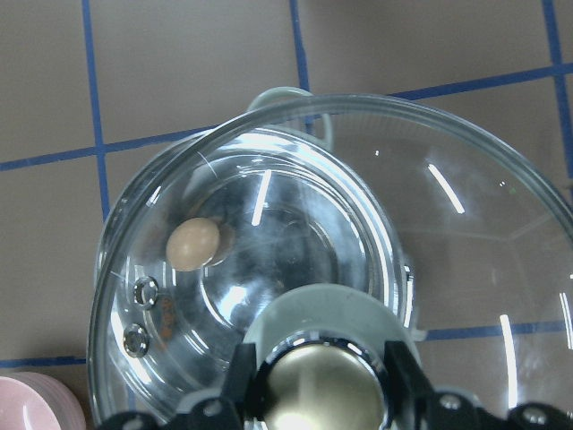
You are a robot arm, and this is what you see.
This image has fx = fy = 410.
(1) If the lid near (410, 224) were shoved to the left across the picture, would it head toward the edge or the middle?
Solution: the middle
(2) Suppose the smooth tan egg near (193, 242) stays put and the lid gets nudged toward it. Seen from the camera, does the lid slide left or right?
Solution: left
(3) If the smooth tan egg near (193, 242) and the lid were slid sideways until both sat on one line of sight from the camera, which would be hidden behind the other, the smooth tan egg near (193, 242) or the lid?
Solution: the lid
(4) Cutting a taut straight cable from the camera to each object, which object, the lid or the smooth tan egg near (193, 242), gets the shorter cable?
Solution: the smooth tan egg
